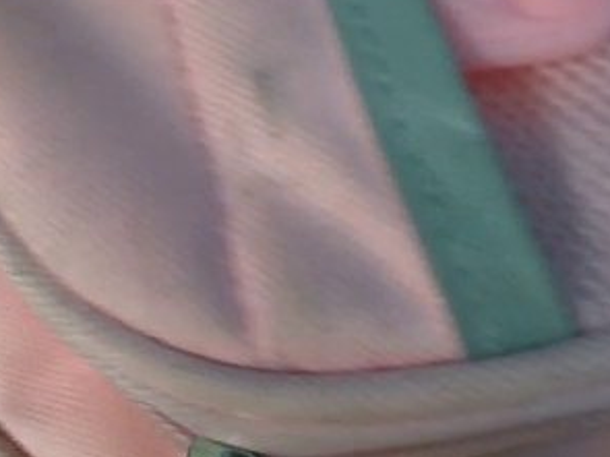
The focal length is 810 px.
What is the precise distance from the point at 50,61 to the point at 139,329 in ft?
0.103

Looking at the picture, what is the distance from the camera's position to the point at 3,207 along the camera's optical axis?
91 mm

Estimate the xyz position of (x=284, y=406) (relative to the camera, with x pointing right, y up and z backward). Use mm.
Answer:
(-2, -18, -82)

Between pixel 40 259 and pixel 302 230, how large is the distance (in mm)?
30

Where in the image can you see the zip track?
[524, 385]

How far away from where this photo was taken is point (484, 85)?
0.281 ft

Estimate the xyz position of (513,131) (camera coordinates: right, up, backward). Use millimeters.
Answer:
(21, 10, -85)

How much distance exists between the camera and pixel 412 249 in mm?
83

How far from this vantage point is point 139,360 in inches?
3.40

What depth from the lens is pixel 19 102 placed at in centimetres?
8.9

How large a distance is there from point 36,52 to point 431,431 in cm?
5.9

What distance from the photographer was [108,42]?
88 mm

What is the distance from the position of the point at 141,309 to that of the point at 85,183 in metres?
0.015

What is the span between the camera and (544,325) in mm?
80

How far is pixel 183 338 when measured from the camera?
0.086 metres
